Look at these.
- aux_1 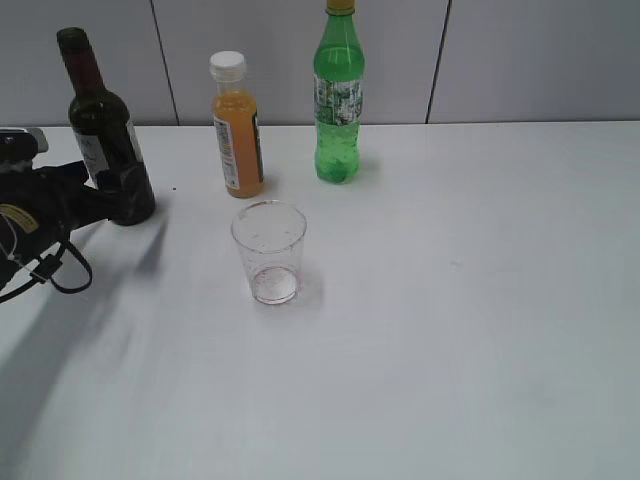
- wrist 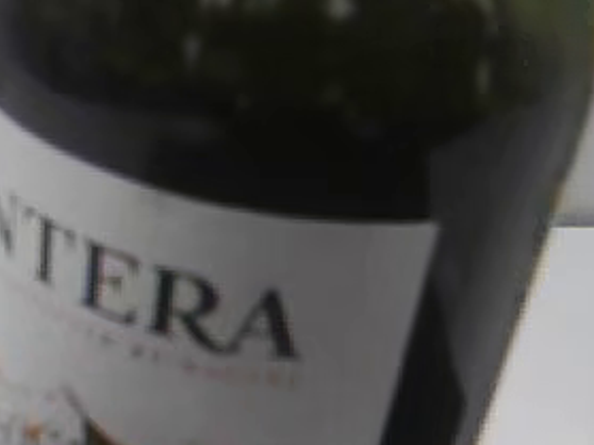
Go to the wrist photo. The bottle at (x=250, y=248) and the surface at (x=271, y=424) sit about 1.8 cm from each other.
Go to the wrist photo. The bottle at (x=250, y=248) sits 8.5 cm from the camera.
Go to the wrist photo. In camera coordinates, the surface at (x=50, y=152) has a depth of 8.6 cm.
